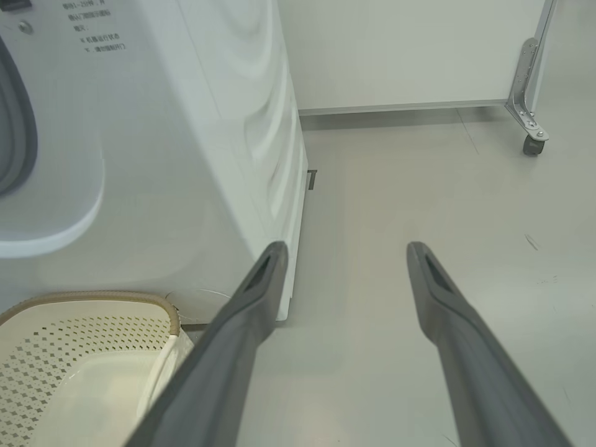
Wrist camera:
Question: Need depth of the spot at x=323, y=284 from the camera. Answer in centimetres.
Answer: Roughly 56.8 cm.

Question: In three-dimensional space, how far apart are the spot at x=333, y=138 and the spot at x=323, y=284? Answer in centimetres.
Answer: Roughly 52.8 cm.

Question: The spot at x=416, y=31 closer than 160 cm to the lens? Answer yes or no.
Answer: Yes.

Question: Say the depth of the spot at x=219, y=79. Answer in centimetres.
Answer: Roughly 31.7 cm.

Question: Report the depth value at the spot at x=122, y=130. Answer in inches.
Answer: Roughly 10.5 in.

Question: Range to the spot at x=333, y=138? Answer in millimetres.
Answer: Roughly 935 mm.

